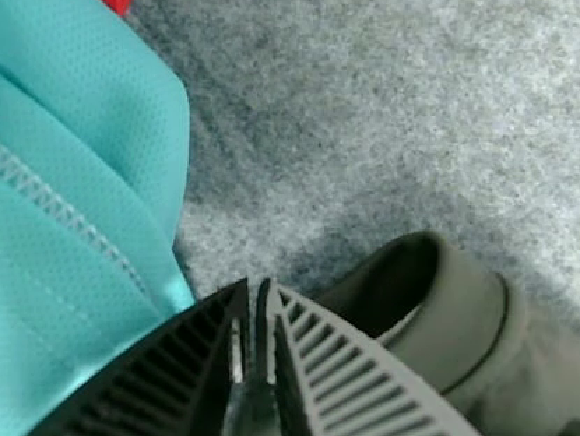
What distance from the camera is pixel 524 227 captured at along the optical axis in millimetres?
159

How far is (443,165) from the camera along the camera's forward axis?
151 millimetres

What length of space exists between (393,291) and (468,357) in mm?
20

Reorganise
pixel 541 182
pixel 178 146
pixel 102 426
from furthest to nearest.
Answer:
1. pixel 541 182
2. pixel 178 146
3. pixel 102 426

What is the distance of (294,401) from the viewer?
9.9 cm

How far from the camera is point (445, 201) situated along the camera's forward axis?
0.499 ft

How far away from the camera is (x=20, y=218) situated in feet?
0.341

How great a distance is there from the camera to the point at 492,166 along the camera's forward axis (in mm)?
155

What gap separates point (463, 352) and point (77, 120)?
0.089 metres

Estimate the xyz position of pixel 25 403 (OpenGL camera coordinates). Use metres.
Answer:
(-0.044, -0.031, -0.105)

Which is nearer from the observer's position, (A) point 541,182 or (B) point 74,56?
(B) point 74,56

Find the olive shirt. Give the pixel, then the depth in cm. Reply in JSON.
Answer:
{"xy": [503, 359], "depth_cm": 13.6}

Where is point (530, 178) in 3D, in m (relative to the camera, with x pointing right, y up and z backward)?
(0.059, 0.010, -0.158)

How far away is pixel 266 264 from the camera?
0.471 feet

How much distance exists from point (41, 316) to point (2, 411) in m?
0.017

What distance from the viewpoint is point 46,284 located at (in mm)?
105

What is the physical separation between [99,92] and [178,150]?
0.70 inches
